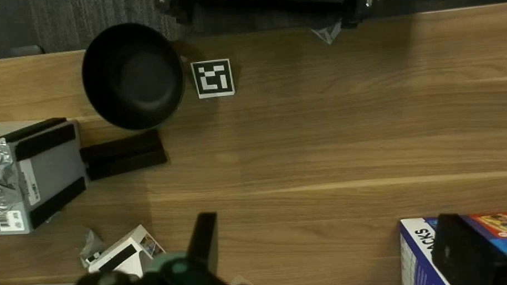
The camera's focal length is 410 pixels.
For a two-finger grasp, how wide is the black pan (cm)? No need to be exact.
Just about 17 centimeters.

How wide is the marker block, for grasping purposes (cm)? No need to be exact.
Something like 7 centimeters.

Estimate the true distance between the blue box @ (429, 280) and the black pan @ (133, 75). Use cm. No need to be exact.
They're about 62 centimeters apart.

